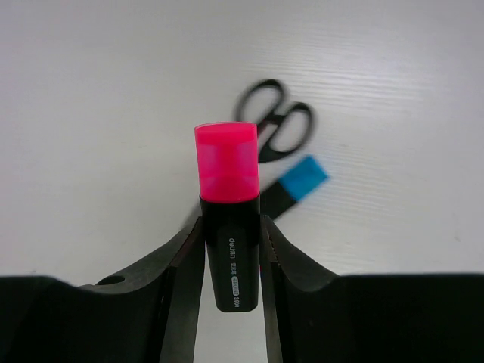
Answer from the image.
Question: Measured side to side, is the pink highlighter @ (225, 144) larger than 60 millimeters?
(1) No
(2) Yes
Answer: (1) No

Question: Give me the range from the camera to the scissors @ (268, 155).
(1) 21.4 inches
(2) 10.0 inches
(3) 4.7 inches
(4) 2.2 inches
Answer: (2) 10.0 inches

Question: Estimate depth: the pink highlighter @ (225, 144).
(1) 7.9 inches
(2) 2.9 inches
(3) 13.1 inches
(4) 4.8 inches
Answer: (4) 4.8 inches

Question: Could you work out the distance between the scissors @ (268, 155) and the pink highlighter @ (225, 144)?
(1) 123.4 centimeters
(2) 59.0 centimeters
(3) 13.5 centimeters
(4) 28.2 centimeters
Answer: (3) 13.5 centimeters

